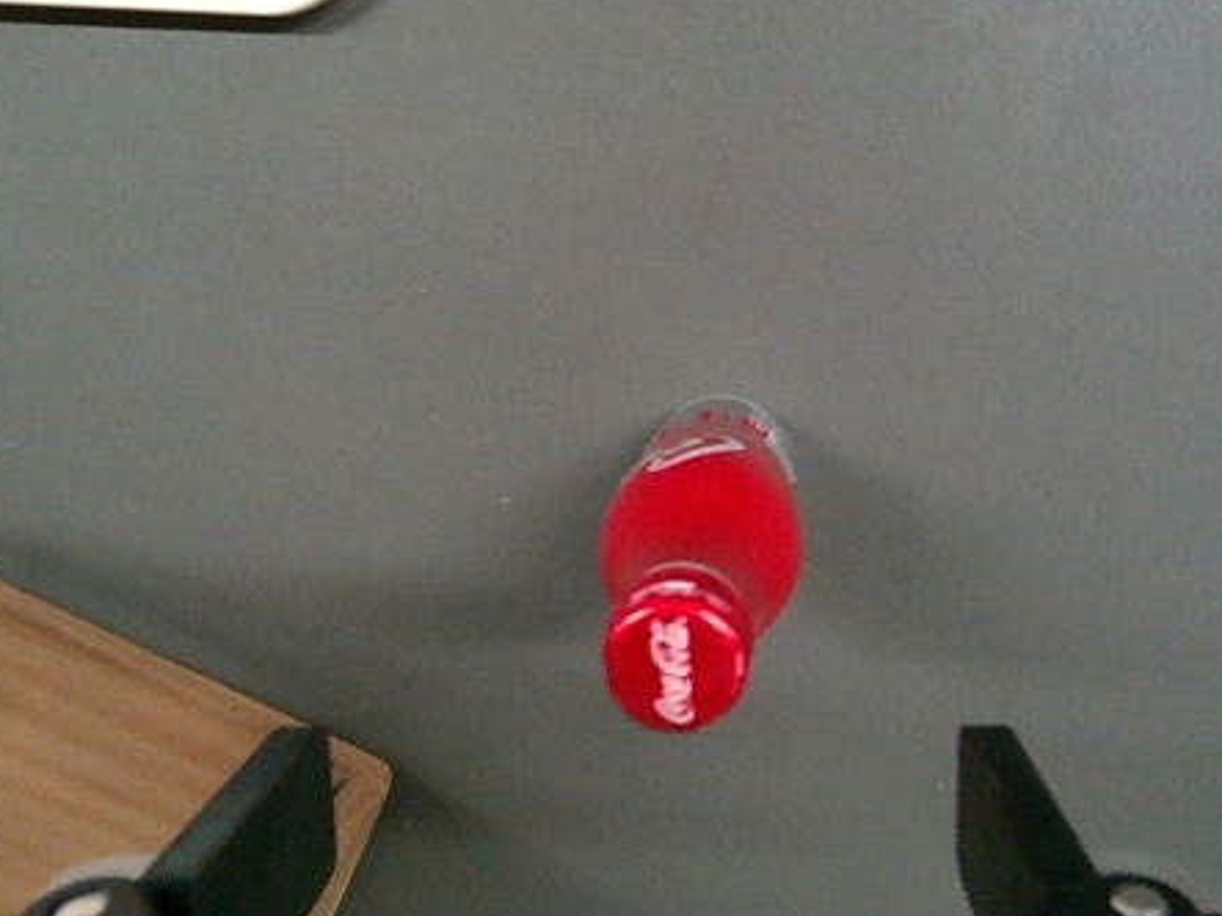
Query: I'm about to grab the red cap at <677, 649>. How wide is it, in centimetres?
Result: About 3 centimetres across.
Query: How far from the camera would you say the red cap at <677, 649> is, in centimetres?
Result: The red cap at <677, 649> sits about 19 centimetres away.
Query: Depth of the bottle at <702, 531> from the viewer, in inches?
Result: The camera is 9 inches from the bottle at <702, 531>.
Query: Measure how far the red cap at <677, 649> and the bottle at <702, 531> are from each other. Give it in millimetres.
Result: About 44 millimetres apart.
